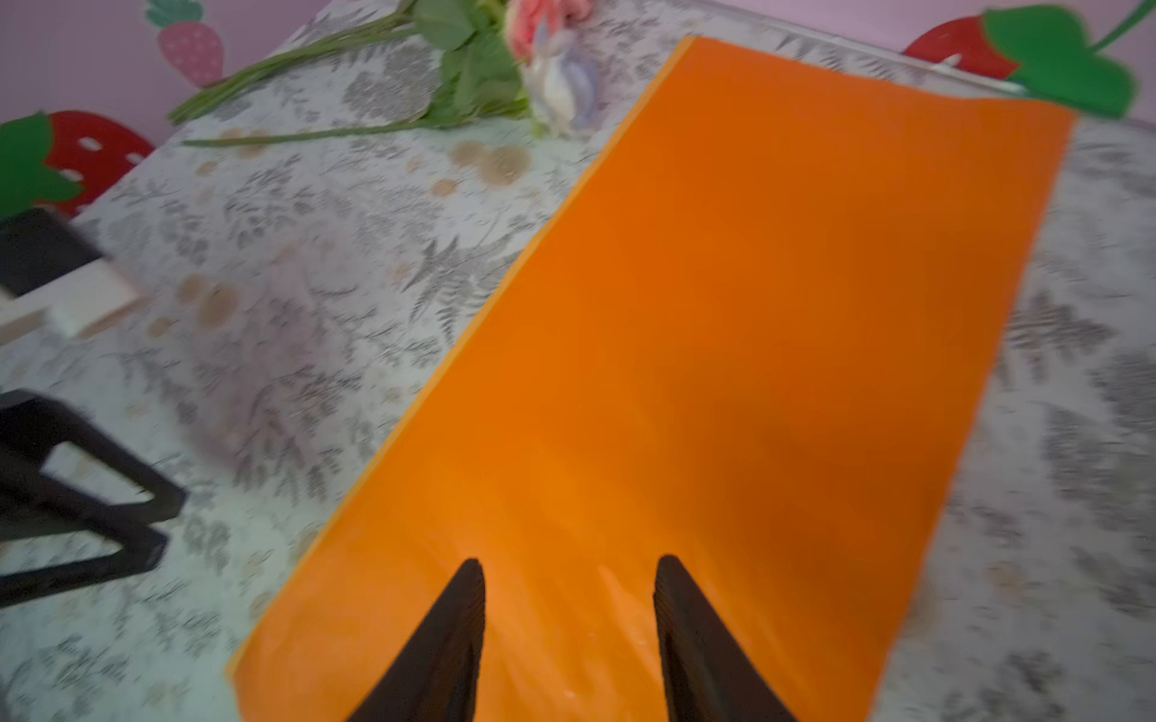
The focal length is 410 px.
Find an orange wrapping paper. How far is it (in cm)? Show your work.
Position in the image: (720, 343)
Edge pixels: (456, 346), (939, 515)
Apparent size = sqrt((939 - 456)^2 + (515 - 346)^2) = 512 px
True size: about 29.4 cm
Distance = focal length * true size / apparent size = 410 * 29.4 / 512 = 23.5 cm
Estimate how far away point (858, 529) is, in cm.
21.1
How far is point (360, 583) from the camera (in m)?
0.24
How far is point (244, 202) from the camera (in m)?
0.38
